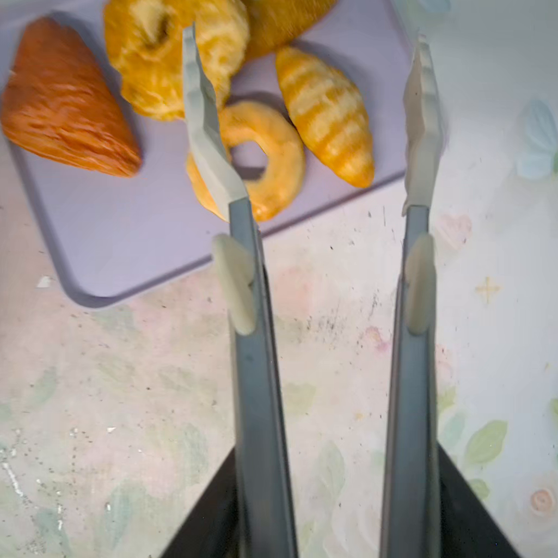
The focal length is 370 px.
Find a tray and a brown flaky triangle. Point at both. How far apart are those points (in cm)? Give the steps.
Tray: at (127, 231), depth ≈ 33.8 cm
Brown flaky triangle: at (62, 120), depth ≈ 30.0 cm
Offset across the image ≈ 9.0 cm
Depth offset = 33.8 - 30.0 = 3.8 cm
Distance = sqrt(offset across the image^2 + depth offset^2) = sqrt(9.0^2 + 3.8^2) = 9.8 cm
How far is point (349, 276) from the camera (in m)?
0.361
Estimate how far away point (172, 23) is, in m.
0.287
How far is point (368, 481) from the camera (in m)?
0.350
